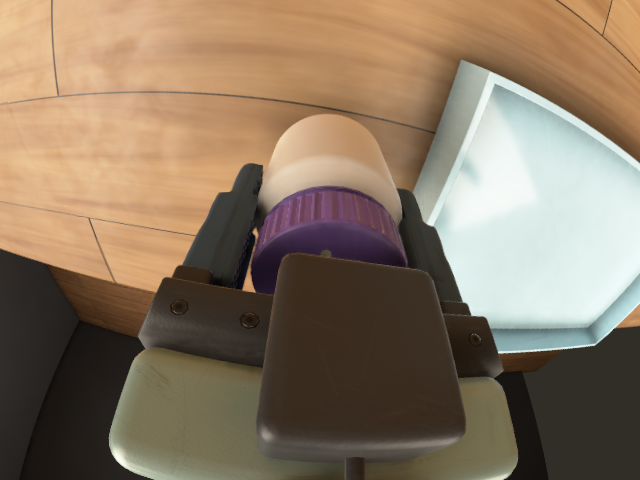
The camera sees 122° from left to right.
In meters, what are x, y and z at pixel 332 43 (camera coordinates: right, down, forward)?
(0.008, -0.127, 0.165)

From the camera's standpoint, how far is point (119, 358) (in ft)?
6.048

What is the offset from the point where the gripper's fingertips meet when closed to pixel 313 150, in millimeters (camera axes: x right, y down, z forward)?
(-6, -14, -37)

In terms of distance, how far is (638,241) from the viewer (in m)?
0.253

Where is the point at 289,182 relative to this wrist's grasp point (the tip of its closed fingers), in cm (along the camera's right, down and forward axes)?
(-1.5, 0.0, -4.2)

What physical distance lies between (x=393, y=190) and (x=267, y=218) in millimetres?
53

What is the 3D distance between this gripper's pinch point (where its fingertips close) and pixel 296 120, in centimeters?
8.1

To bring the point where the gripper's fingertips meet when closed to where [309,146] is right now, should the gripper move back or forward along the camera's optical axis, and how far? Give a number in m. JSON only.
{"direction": "back", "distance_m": 0.033}

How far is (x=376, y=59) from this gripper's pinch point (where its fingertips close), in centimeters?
10.3

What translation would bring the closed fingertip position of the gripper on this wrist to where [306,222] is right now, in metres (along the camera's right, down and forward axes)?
(-0.007, 0.017, -0.066)

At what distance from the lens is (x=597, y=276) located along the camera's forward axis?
0.983ft

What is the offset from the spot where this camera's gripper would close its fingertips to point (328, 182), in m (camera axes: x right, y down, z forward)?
(0.000, 0.001, -0.046)

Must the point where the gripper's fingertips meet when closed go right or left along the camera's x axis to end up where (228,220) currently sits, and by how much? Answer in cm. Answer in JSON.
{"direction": "left", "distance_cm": 3.7}

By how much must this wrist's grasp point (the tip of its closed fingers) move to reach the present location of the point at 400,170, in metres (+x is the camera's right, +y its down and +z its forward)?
(0.060, -0.032, 0.070)

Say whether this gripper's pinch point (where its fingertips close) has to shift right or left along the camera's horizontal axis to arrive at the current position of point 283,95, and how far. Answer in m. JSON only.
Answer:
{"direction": "left", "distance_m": 0.028}

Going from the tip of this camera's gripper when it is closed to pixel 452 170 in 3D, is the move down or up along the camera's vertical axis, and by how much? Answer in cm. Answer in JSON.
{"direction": "up", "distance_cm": 2.2}

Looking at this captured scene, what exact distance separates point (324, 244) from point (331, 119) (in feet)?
0.281

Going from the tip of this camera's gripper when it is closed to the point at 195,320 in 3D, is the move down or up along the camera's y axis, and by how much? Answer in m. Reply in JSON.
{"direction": "down", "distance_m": 0.041}

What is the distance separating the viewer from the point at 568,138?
185 mm

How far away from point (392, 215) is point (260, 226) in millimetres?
57
